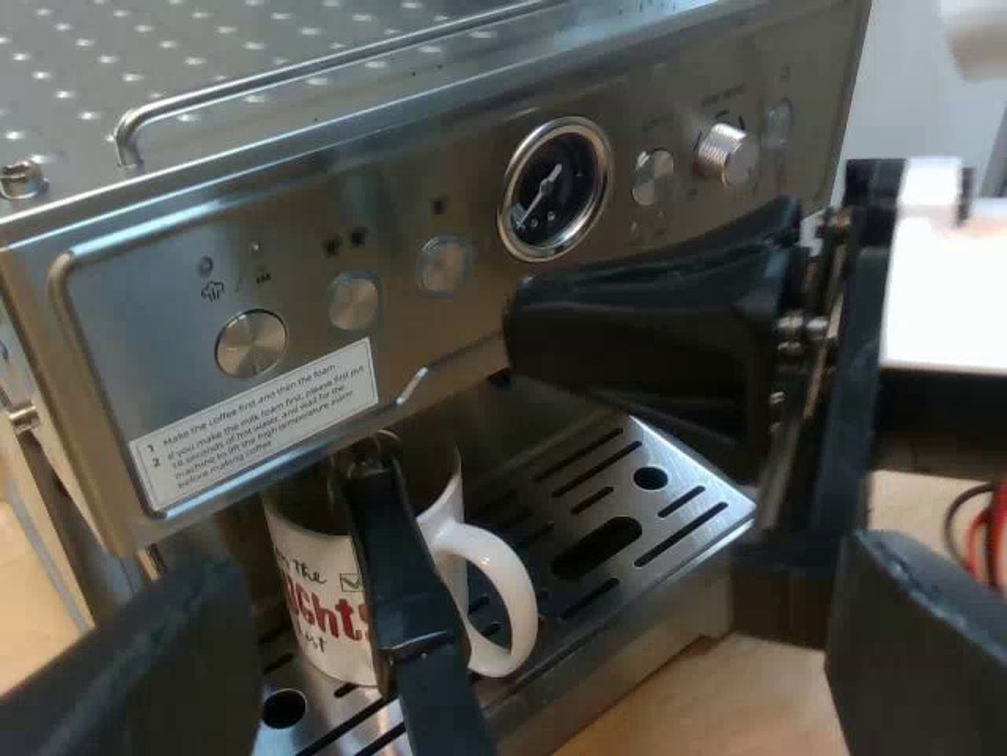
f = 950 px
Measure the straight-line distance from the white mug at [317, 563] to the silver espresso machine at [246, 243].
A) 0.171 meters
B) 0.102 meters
A)
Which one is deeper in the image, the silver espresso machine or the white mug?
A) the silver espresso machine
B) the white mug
B)
